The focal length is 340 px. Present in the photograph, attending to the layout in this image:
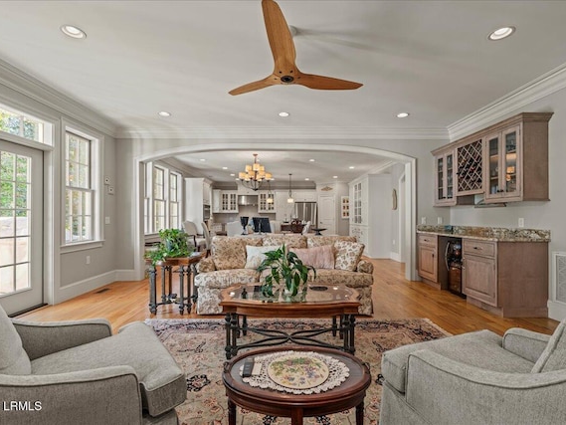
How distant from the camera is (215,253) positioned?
4.24 metres

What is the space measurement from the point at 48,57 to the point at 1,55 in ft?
1.39

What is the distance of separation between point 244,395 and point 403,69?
3.48m

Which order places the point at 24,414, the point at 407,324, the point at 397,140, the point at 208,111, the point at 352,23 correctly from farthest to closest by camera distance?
the point at 397,140 → the point at 208,111 → the point at 407,324 → the point at 352,23 → the point at 24,414

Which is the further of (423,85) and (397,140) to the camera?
(397,140)

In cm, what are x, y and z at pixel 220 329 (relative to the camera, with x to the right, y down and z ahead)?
(-62, 116, 336)

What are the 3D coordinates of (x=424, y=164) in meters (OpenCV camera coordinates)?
(2.48, -0.84, 5.99)

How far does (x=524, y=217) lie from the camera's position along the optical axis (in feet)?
13.8

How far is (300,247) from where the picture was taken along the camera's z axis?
177 inches

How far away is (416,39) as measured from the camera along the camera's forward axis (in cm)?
299

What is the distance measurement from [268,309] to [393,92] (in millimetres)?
3136

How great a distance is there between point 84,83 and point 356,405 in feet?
14.2

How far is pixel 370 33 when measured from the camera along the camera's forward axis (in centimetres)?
290

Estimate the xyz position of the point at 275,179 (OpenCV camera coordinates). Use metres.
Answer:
(-0.30, -1.25, 12.94)

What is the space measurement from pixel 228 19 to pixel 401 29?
1424 mm

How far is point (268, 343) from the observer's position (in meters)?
2.97

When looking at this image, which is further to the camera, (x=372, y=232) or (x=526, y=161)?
(x=372, y=232)

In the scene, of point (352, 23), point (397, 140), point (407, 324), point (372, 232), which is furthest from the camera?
point (372, 232)

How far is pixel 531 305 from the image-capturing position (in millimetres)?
3869

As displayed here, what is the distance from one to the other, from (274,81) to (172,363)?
225cm

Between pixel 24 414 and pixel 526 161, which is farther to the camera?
pixel 526 161

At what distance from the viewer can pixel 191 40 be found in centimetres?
297

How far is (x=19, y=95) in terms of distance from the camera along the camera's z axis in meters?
3.79
